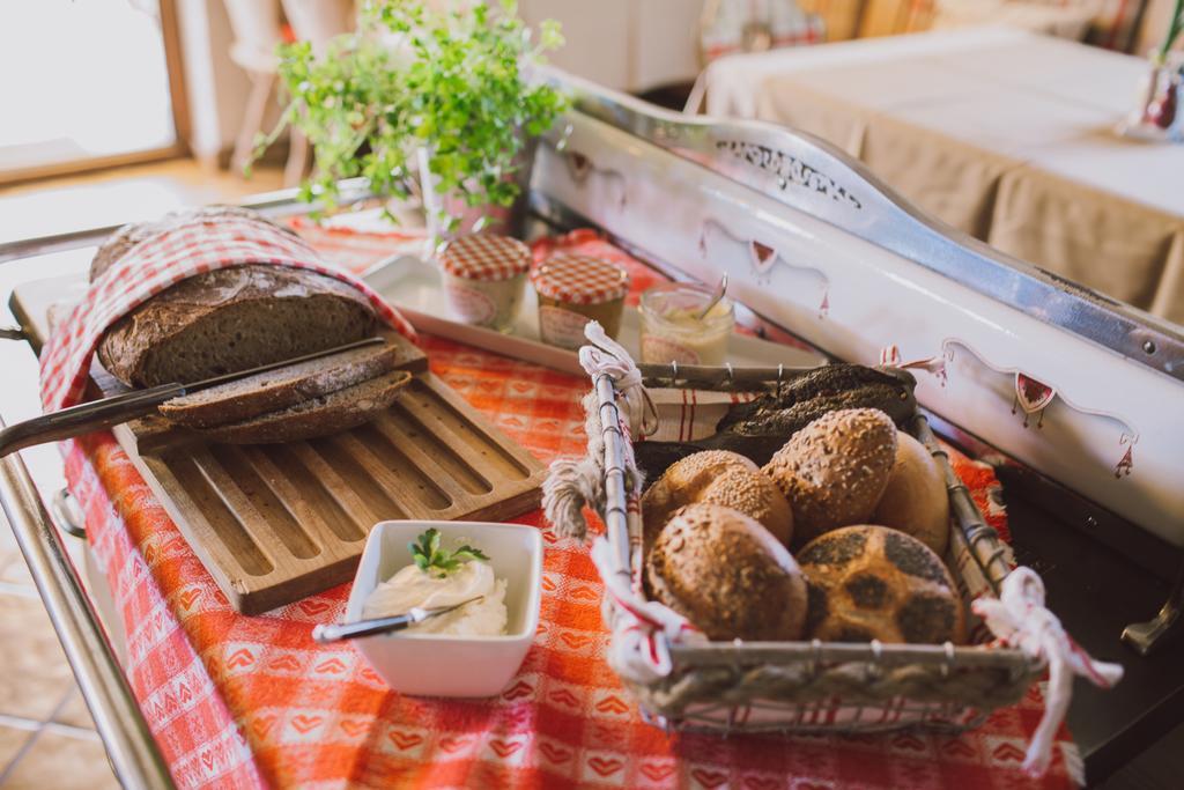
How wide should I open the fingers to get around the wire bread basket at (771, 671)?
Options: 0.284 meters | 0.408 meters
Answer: 0.284 meters
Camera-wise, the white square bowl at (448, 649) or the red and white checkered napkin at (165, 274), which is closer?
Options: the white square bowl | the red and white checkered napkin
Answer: the white square bowl
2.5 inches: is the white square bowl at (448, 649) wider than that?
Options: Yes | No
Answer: Yes
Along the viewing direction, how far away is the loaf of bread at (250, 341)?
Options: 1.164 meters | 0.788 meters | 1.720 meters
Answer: 1.164 meters
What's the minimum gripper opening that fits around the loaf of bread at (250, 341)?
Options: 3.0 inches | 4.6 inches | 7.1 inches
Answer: 7.1 inches
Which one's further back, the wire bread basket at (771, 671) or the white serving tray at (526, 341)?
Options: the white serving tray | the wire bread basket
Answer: the white serving tray
